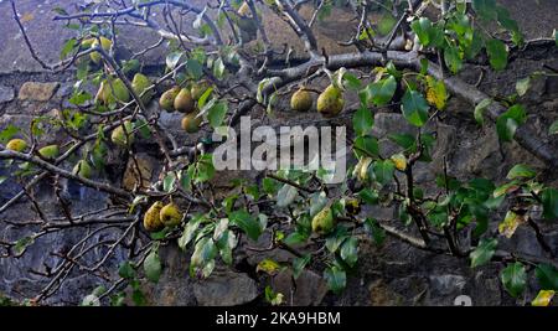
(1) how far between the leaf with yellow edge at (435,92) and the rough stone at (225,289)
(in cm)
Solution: 81.5 centimeters
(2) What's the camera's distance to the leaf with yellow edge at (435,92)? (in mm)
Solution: 2361 millimeters
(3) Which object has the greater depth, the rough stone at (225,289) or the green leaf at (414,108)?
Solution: the rough stone
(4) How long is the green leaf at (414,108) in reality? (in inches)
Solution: 3.4 inches
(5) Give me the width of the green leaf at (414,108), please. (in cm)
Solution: 5.6 centimeters
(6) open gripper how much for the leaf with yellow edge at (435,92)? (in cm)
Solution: 4.4 centimeters
